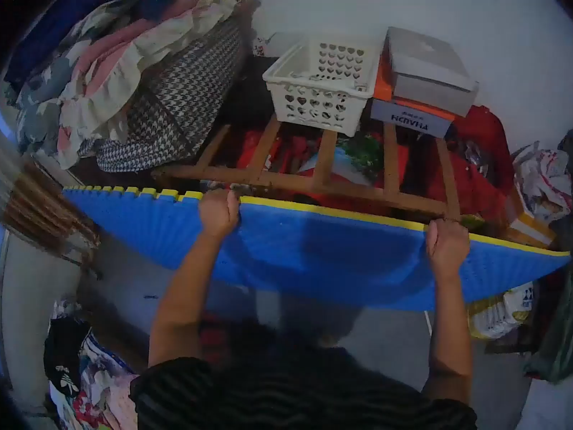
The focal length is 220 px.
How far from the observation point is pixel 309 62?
2.221 ft

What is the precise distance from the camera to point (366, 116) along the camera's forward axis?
58.2cm

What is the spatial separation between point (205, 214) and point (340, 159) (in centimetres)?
36.2

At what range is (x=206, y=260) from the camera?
14.74 inches

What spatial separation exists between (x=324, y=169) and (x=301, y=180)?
0.061 metres

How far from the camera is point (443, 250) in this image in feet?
0.952

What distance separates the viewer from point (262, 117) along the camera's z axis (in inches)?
29.28

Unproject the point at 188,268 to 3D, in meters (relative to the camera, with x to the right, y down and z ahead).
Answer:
(-0.168, 0.088, 0.343)

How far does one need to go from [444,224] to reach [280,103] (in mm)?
489

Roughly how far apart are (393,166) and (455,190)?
0.583 ft

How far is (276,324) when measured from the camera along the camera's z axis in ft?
3.868

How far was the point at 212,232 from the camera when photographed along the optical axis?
1.291 ft

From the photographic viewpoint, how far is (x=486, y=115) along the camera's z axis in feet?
1.707

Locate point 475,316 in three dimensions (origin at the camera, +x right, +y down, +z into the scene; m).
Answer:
(1.195, 0.636, 0.900)

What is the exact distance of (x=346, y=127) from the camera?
0.528 metres

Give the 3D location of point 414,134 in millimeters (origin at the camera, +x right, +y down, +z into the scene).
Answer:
(588, -387, 859)
